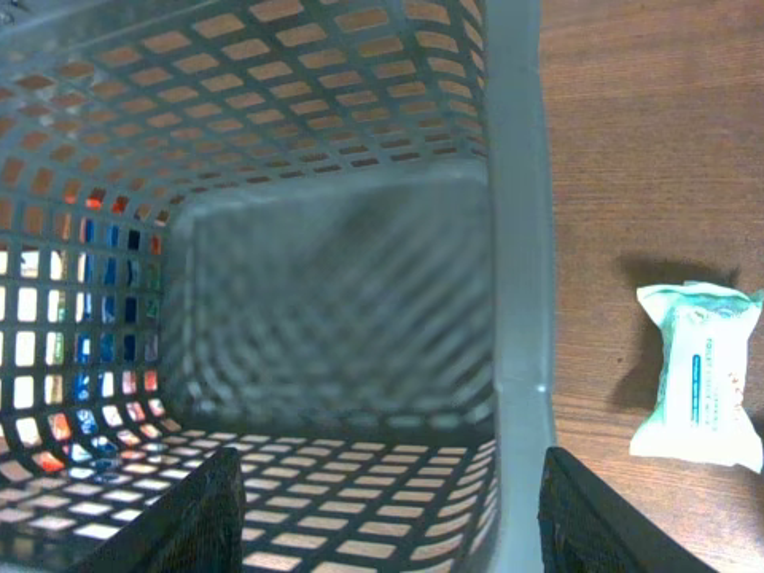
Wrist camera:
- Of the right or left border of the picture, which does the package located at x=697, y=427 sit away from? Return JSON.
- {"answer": "left"}
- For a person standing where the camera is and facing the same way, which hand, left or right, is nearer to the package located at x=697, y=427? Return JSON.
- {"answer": "right"}
